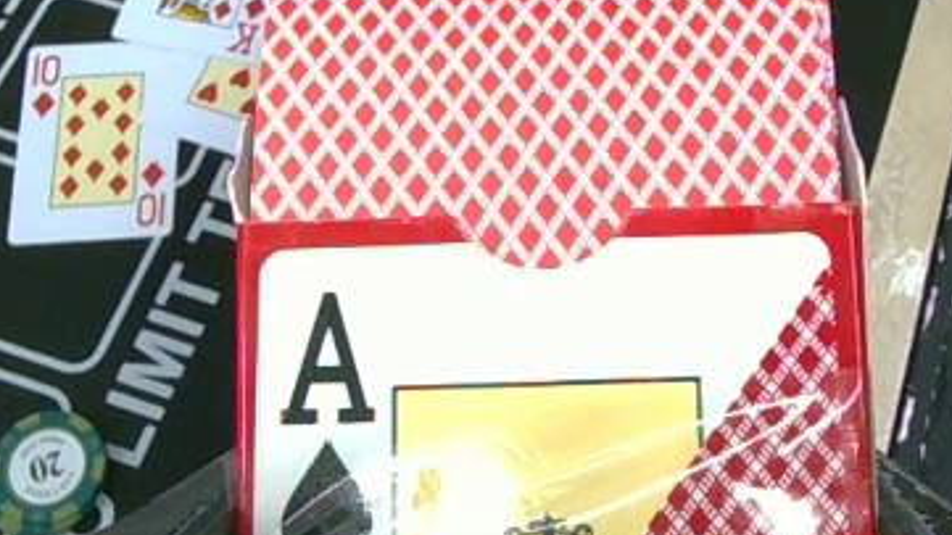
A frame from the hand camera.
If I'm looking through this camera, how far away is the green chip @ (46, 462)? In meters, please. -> Approximately 0.392 meters.
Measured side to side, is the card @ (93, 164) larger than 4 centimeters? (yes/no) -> Yes.
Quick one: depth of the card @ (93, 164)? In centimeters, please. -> Approximately 44.5 centimeters.
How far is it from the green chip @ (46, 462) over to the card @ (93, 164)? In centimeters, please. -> Approximately 12.1 centimeters.
